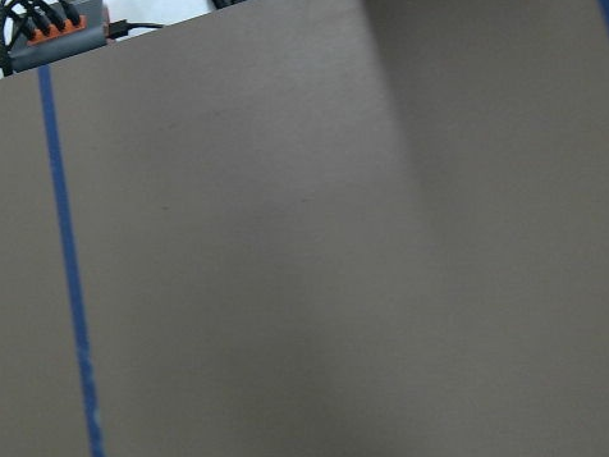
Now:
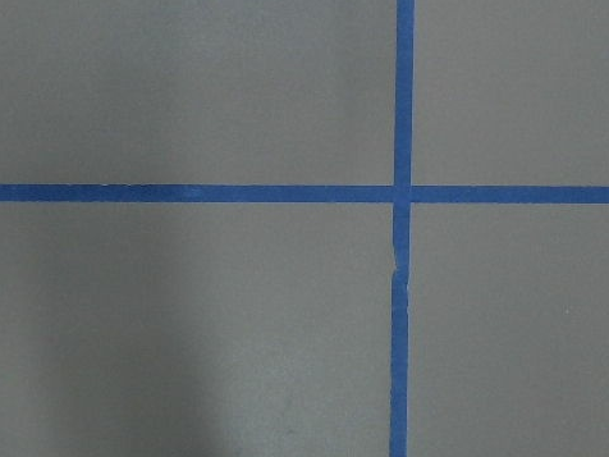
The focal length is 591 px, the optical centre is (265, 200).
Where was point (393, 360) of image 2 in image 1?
out of view
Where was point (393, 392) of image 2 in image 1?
out of view
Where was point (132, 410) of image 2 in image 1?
out of view
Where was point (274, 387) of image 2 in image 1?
out of view
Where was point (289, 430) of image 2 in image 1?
out of view
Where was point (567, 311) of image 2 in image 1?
out of view
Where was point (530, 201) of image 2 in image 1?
out of view
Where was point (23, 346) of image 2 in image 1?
out of view
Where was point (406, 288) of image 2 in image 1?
out of view
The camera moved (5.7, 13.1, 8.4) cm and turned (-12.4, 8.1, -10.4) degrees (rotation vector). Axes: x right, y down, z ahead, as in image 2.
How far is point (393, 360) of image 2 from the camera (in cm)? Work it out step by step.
Same point in image 1: out of view, so can't triangulate
Estimated depth ≈ 34.8 cm
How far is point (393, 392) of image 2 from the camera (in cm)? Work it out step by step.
Same point in image 1: out of view, so can't triangulate
Estimated depth ≈ 34.9 cm
